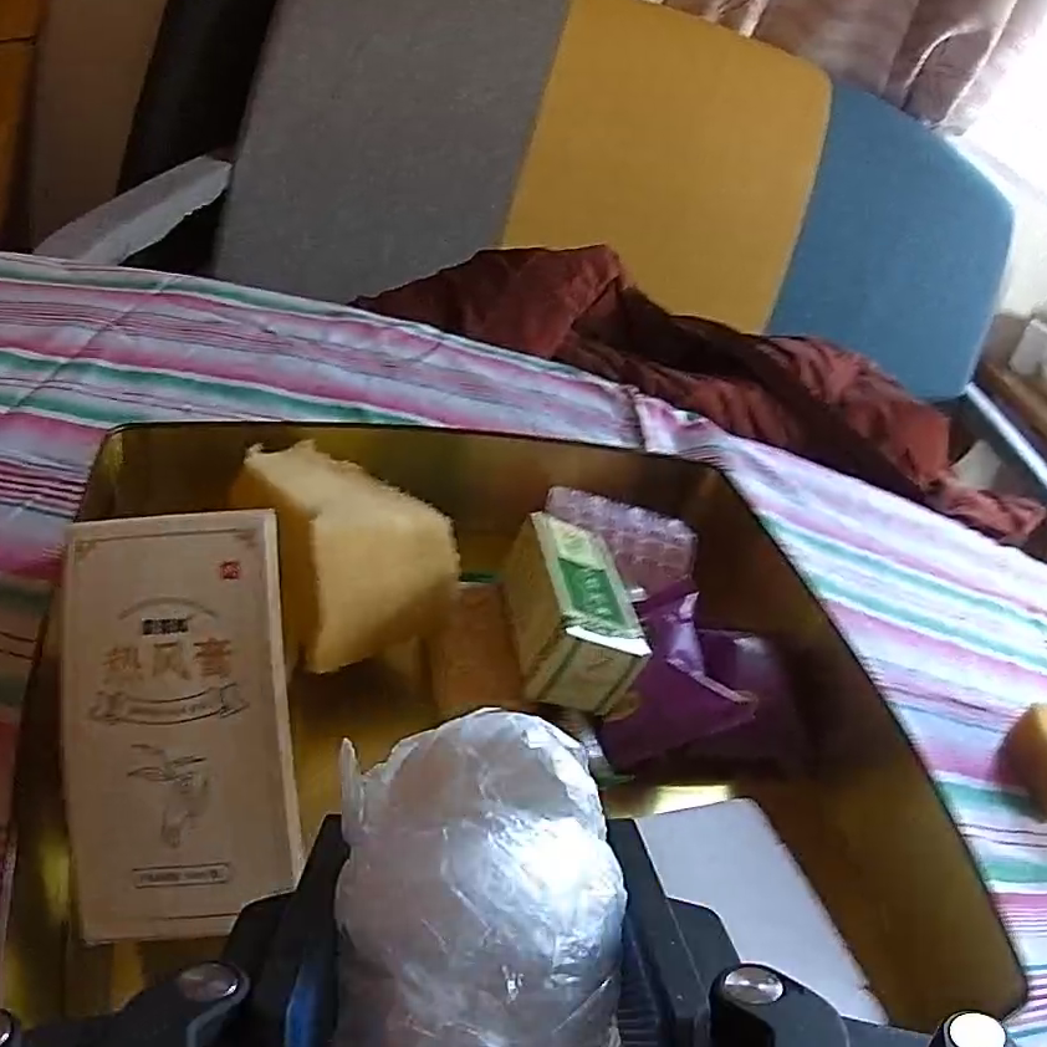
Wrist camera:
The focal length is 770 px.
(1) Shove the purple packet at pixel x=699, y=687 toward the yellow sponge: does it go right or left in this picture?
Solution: left
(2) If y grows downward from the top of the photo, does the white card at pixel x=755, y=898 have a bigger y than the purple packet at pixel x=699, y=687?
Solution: yes
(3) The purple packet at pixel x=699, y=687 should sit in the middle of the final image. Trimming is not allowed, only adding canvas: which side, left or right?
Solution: right
